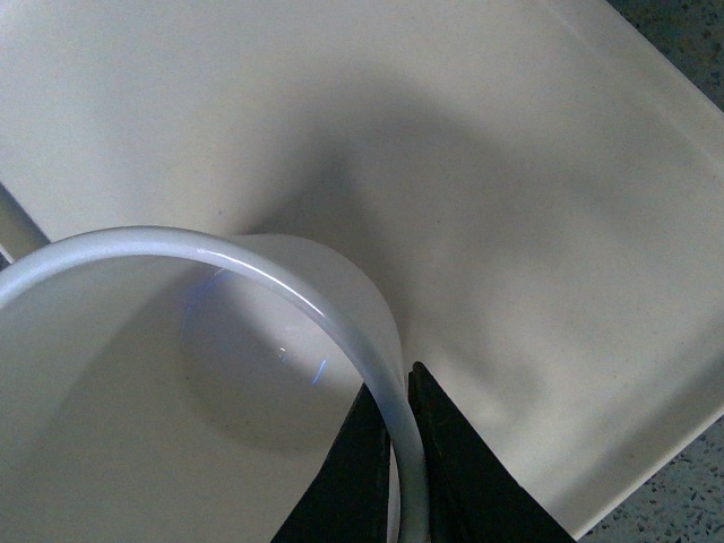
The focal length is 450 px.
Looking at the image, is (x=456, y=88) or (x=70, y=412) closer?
(x=70, y=412)

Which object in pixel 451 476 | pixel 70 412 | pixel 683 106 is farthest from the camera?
pixel 683 106

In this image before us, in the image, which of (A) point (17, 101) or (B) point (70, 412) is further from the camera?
(A) point (17, 101)

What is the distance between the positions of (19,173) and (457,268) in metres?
0.166

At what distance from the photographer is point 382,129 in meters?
0.161

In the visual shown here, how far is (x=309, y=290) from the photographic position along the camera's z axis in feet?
0.231

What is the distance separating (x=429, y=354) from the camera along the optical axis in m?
0.157

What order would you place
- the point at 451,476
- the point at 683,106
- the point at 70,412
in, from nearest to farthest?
1. the point at 451,476
2. the point at 70,412
3. the point at 683,106

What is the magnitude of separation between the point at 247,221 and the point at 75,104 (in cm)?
8.0

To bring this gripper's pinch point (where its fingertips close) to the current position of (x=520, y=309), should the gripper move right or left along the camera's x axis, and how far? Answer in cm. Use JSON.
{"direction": "right", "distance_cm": 4.7}

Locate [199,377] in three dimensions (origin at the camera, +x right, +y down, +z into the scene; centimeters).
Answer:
(-5.8, 3.6, 16.1)

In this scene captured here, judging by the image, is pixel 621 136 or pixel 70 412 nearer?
pixel 70 412

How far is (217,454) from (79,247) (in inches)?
4.00

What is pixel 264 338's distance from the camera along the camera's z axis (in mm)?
162

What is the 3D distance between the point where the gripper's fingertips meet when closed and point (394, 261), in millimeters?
65

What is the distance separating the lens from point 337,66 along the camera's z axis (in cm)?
16.3

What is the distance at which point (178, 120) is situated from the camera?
0.541ft

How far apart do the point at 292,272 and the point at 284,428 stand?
0.106m

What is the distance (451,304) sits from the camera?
0.158 m

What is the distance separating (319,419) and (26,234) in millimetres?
127

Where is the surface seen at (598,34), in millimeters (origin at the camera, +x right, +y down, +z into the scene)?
(84, -86, 158)

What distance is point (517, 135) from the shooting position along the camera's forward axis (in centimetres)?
15.9

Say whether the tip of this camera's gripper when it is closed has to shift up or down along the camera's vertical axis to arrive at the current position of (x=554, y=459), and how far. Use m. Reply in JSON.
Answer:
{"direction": "down", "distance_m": 0.041}

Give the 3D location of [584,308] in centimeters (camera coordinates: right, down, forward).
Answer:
(7.7, 1.1, 15.6)

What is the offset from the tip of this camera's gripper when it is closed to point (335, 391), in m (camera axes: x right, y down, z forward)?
(-0.018, 0.019, 0.061)

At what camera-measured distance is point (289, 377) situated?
0.162 metres
